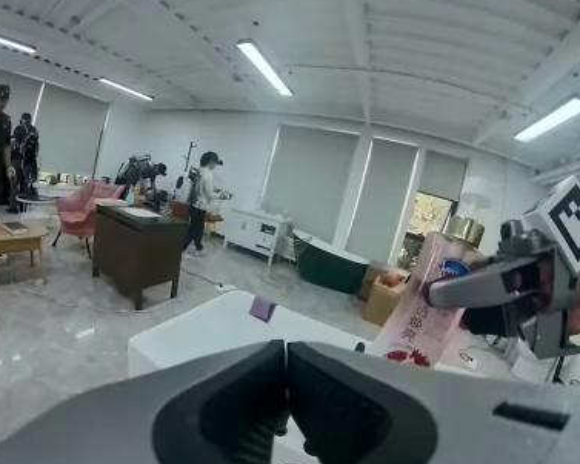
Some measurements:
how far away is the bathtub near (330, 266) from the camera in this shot roughly 3.53 m
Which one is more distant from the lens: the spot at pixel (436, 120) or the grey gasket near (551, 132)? no grey gasket visible
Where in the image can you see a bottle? (423, 312)
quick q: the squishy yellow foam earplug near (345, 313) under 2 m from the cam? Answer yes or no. not found
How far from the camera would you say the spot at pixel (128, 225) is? roughly 1.64 m
